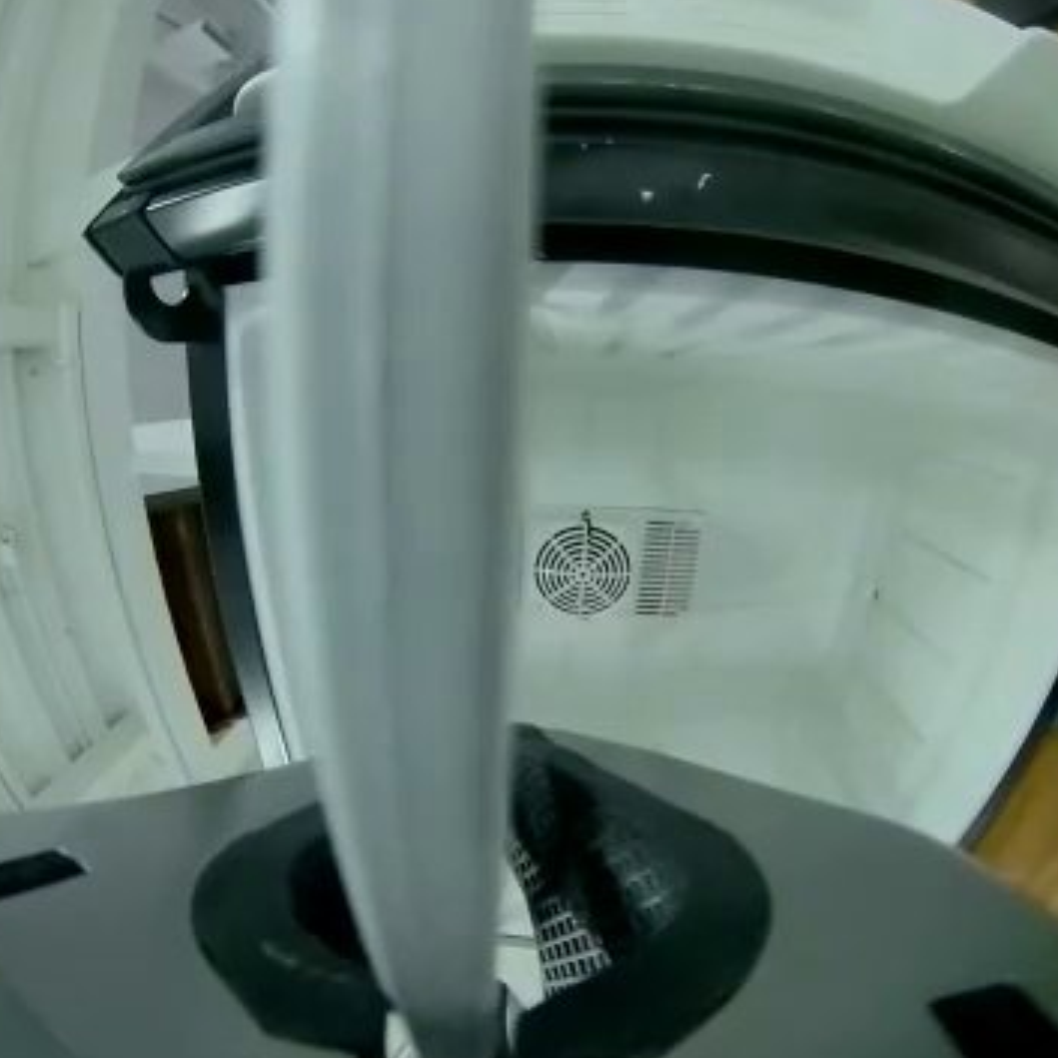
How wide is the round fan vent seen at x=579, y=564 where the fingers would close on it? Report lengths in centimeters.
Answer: Close to 7.6 centimeters.
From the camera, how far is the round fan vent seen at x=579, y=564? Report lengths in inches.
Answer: Approximately 14.1 inches.
